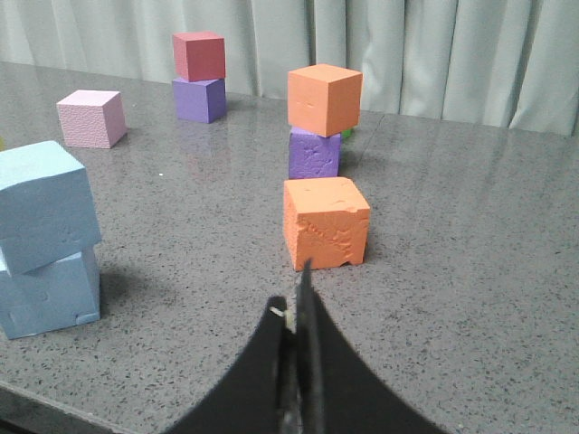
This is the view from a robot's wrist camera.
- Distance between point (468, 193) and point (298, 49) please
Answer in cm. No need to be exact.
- 40 cm
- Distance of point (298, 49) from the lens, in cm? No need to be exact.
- 76 cm
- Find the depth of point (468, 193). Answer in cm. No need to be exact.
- 52 cm
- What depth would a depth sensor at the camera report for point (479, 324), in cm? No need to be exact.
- 34 cm
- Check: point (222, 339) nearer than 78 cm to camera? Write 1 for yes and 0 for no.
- 1
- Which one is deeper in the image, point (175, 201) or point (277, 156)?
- point (277, 156)
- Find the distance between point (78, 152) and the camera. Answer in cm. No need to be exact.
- 59 cm
